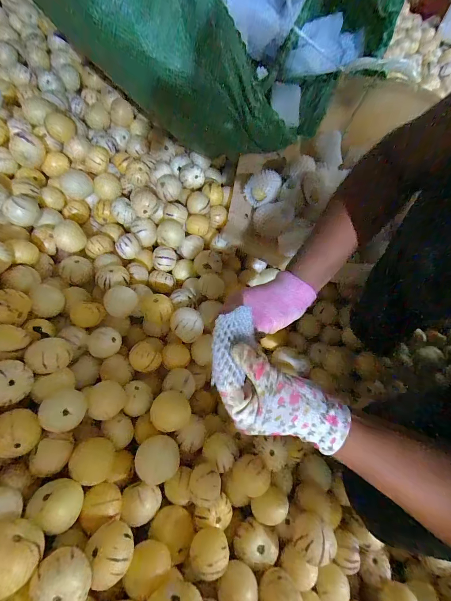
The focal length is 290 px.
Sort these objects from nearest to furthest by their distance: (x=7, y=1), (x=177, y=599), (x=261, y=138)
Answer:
1. (x=177, y=599)
2. (x=261, y=138)
3. (x=7, y=1)

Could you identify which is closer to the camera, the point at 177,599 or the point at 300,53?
the point at 177,599

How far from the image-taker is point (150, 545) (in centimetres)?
31.9

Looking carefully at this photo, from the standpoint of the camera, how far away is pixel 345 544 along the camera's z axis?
1.261ft

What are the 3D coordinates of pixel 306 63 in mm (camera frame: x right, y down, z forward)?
(172, -502, 611)

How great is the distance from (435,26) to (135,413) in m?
1.48

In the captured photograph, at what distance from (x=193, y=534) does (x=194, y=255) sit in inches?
16.52

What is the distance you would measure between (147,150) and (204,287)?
0.33 metres

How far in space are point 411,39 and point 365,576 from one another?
4.630ft

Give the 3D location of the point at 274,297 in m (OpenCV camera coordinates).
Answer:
(0.061, -0.004, 0.355)

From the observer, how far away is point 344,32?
1.972 feet

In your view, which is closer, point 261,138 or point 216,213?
point 261,138

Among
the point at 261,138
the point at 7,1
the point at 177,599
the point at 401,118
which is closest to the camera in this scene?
the point at 177,599

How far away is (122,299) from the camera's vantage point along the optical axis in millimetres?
443

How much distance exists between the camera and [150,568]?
29.6cm

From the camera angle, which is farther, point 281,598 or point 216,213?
point 216,213

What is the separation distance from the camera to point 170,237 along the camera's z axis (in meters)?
0.53

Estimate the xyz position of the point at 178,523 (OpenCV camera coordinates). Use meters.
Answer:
(-0.055, 0.263, 0.341)

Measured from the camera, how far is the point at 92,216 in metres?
0.58

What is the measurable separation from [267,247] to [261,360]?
0.31 m

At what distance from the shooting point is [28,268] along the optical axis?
43.1cm

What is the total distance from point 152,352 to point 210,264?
0.635 ft

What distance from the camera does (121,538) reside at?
0.29 metres
